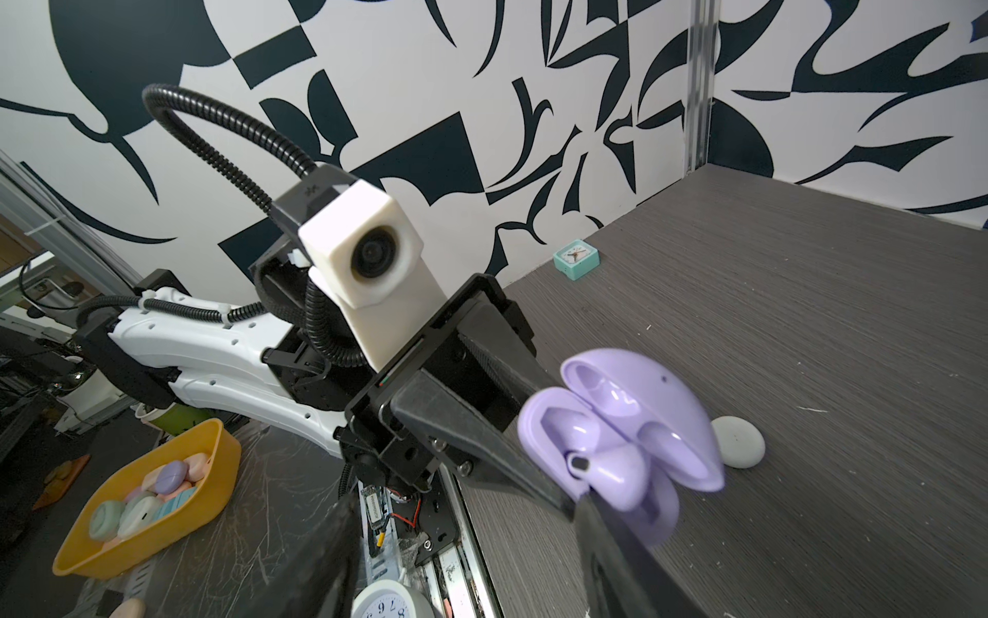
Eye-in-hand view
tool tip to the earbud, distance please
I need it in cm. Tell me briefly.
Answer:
4 cm.
